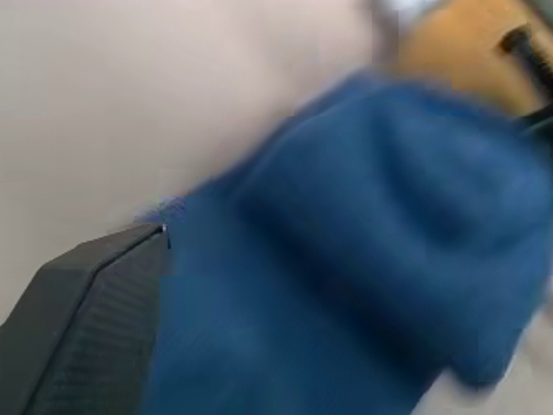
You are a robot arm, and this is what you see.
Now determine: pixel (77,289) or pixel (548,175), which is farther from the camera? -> pixel (548,175)
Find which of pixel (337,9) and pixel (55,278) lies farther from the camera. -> pixel (337,9)
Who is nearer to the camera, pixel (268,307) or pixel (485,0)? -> pixel (268,307)
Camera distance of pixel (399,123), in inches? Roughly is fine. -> 7 in
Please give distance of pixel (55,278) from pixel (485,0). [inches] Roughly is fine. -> 11 in
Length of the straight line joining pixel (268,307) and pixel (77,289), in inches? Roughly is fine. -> 3 in
